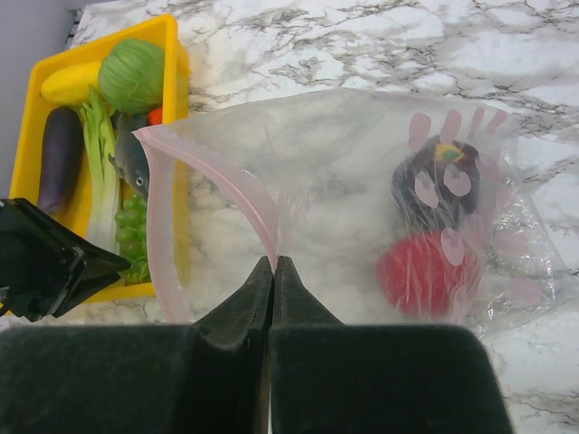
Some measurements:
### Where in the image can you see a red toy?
<423, 273>

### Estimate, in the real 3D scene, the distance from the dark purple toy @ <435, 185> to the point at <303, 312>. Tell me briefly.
The dark purple toy @ <435, 185> and the point at <303, 312> sit about 30.5 cm from each other.

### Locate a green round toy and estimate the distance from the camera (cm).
<131, 77>, 43.4 cm

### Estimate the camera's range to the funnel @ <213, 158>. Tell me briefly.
I don't see the funnel anywhere in the frame.

